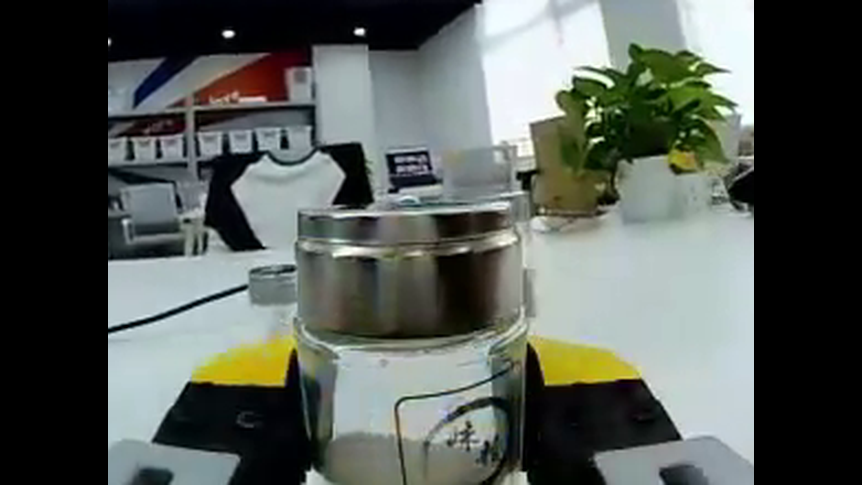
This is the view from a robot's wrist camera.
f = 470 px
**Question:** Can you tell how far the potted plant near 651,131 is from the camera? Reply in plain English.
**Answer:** Relative to the camera, the potted plant near 651,131 sits at a depth of 826 mm.

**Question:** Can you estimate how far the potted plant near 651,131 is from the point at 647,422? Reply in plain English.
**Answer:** Going straight from the point at 647,422 to the potted plant near 651,131 covers 888 mm.

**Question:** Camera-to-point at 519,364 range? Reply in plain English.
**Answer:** The estimated depth of the point at 519,364 from the camera is 90 mm.

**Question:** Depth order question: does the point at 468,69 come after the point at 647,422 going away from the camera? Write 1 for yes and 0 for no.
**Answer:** 1

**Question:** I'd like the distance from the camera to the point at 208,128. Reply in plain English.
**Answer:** The point at 208,128 lies at roughly 4636 mm from the camera.

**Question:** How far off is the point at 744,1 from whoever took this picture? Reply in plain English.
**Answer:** The range from the camera to the point at 744,1 is 1828 mm.

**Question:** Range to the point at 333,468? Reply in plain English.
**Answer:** From the viewpoint of this photo, the point at 333,468 is 88 mm away.

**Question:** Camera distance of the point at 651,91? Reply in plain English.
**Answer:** The camera is separated from the point at 651,91 by 805 mm.

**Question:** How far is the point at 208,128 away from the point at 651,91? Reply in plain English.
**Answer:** The straight-line distance between the point at 208,128 and the point at 651,91 is 4910 mm.

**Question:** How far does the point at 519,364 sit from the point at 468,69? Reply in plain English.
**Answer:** Straight-line distance, the point at 468,69 to the point at 519,364: 5026 mm.

